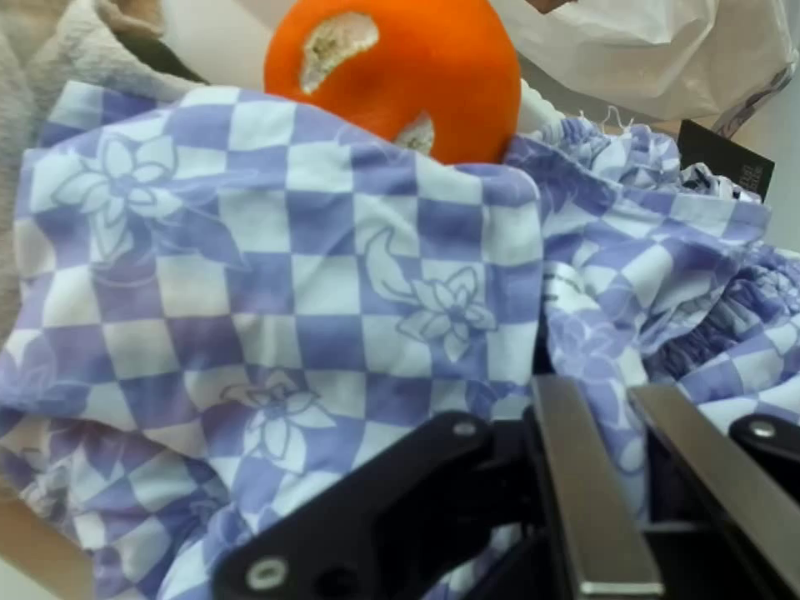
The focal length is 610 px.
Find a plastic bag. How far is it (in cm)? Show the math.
Position in the image: (674, 59)
Edge pixels: (527, 60), (797, 60)
Size in the image = 797 - 527 = 270 px
True size ≈ 13.2 cm
Depth = focal length * true size / size in the image = 610 * 13.2 / 270 = 29.8 cm
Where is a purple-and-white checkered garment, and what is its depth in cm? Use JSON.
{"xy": [292, 280], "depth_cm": 13.5}
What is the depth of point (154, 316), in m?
0.132
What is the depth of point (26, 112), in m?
0.165
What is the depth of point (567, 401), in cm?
11.7
